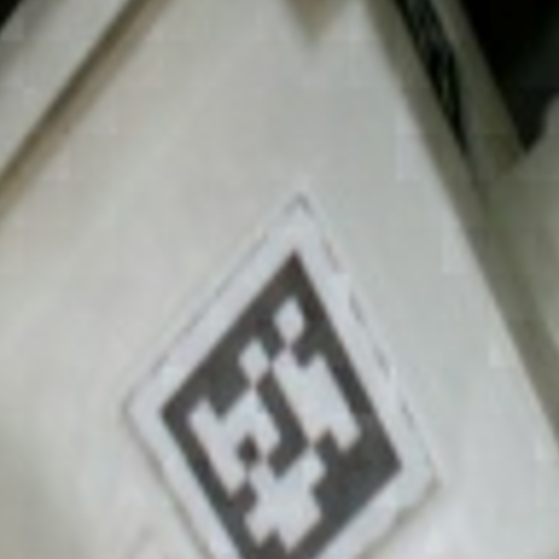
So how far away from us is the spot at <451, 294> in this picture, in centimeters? That's 9.8 centimeters.
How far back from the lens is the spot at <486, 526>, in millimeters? 107 millimeters or so.
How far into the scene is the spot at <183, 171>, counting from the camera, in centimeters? Close to 9.8 centimeters.
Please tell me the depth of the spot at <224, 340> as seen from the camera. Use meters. It's roughly 0.104 meters from the lens.
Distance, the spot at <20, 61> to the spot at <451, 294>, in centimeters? It comes to 4.7 centimeters.
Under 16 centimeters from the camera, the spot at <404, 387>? yes
